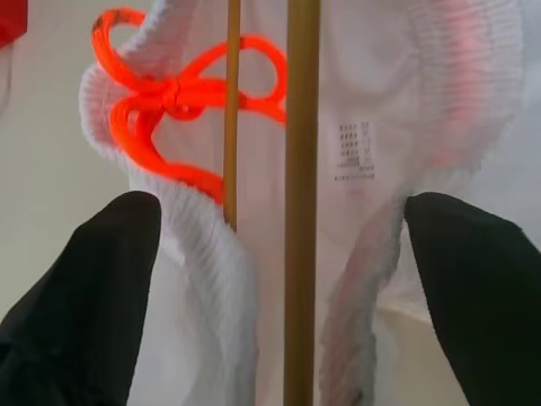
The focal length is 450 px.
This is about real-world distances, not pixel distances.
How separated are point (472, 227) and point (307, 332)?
37mm

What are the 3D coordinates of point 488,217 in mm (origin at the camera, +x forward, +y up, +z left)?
(80, -2, -38)

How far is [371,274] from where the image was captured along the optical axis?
100 millimetres

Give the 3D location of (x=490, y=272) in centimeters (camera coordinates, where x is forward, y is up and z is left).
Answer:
(7.2, -1.1, -3.4)

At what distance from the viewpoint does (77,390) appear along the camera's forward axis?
0.07m

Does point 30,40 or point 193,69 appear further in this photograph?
point 30,40

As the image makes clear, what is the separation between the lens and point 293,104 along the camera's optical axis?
0.09 meters

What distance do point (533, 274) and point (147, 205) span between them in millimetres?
69

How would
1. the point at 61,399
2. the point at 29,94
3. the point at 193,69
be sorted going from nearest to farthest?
the point at 61,399 → the point at 193,69 → the point at 29,94

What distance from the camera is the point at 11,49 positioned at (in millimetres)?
458

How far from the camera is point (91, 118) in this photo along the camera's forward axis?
13.4cm

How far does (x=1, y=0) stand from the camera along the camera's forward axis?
0.42m

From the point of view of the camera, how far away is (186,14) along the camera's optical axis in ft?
0.39

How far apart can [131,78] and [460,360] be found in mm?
106

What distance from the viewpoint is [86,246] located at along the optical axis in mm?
71

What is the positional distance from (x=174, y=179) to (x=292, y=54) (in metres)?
0.05

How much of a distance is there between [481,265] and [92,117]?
4.45 inches

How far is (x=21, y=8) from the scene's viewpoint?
448mm

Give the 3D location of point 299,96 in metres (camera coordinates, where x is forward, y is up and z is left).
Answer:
(0.091, 0.022, -0.006)

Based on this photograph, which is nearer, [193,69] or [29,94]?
[193,69]

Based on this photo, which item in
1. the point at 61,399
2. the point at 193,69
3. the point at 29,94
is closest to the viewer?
the point at 61,399

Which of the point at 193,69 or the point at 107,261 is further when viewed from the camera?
the point at 193,69

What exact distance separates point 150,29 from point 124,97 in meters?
0.02
